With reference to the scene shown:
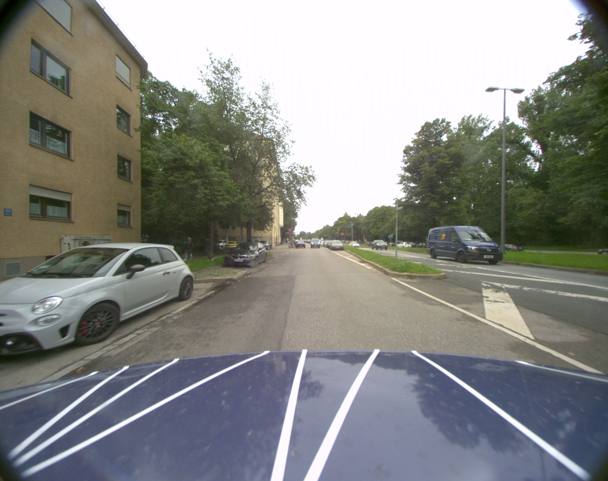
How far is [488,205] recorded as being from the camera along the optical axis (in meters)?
45.8

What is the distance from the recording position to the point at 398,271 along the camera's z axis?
8326 millimetres

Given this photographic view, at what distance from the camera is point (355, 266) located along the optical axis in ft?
39.9

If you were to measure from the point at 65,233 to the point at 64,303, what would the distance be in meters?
9.58

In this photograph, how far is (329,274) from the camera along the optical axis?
9694mm

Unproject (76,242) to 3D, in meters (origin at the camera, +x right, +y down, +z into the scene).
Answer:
(-9.88, -0.02, 9.23)

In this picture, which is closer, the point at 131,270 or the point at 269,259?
the point at 131,270

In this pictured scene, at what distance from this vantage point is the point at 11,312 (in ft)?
8.87

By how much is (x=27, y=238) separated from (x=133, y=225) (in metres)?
5.34

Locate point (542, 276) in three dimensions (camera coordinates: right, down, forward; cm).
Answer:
(975, 138, 876)

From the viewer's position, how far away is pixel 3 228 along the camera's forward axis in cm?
728

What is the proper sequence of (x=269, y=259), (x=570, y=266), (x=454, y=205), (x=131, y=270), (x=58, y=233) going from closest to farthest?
(x=131, y=270) < (x=58, y=233) < (x=570, y=266) < (x=269, y=259) < (x=454, y=205)

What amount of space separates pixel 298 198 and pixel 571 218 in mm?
39393

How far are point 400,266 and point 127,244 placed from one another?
49.3 feet

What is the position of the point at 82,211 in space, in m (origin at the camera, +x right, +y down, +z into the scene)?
(-10.43, -1.46, 10.03)

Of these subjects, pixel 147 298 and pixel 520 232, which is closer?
pixel 147 298

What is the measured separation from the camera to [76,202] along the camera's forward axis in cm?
976

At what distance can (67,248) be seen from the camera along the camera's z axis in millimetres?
9018

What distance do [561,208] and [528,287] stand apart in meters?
42.2

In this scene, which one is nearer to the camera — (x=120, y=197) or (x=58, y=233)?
(x=58, y=233)

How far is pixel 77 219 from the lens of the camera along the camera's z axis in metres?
9.77

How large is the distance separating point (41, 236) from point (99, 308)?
895cm

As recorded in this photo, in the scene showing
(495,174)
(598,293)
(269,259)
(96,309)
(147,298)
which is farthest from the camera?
(495,174)
